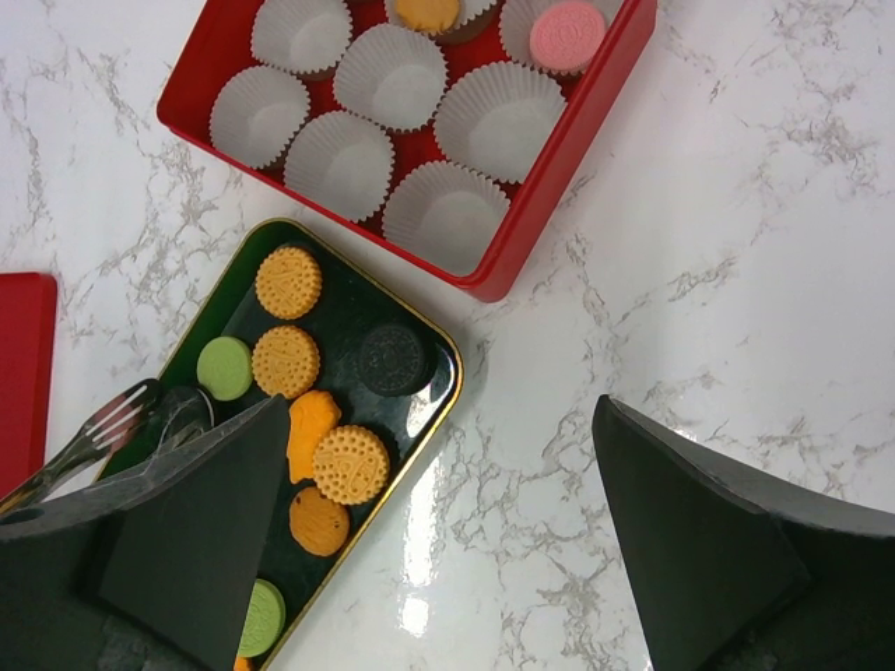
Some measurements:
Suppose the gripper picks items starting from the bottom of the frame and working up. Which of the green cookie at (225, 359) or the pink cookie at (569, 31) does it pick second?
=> The pink cookie.
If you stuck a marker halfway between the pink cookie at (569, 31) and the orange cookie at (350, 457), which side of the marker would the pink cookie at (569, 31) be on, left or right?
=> Right.
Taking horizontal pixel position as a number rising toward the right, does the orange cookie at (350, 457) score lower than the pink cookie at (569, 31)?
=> Yes.
